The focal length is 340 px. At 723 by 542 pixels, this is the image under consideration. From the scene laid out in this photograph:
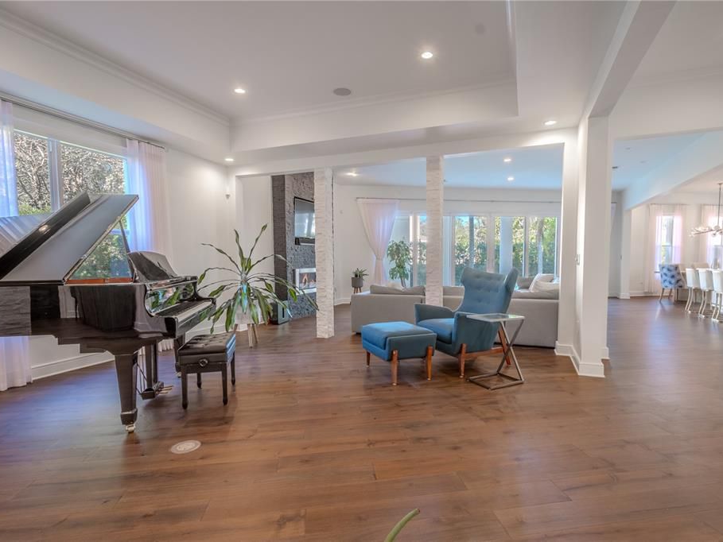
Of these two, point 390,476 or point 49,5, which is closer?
point 390,476

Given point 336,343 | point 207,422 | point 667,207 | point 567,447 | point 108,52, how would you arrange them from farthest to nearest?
1. point 667,207
2. point 336,343
3. point 108,52
4. point 207,422
5. point 567,447

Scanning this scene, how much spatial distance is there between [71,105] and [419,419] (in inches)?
174

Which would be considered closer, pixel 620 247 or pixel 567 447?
pixel 567 447

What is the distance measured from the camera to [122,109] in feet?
11.9

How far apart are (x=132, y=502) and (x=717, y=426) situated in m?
3.76

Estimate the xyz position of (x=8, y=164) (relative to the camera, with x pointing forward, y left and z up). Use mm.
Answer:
(3179, 3284, 993)

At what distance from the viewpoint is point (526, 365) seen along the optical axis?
12.6 ft

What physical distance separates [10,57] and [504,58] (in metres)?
4.34

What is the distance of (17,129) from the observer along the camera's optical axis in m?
3.39

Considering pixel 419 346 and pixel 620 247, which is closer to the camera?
pixel 419 346

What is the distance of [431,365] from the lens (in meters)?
3.67

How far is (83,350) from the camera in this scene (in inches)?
92.0

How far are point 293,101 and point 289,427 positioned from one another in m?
3.80

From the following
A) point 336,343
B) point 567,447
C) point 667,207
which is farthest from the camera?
point 667,207

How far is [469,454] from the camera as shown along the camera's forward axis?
209 cm

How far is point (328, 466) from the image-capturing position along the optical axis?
6.54 ft

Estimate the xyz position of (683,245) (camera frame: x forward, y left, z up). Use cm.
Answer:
(948, -901, 72)

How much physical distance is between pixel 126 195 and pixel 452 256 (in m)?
7.98

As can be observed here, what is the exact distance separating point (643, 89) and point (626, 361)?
299 centimetres

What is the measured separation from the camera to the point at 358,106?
4.38m

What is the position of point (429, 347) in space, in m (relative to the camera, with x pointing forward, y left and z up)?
(3.45, -0.69, -0.78)

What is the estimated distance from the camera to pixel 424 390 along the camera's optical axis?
313cm
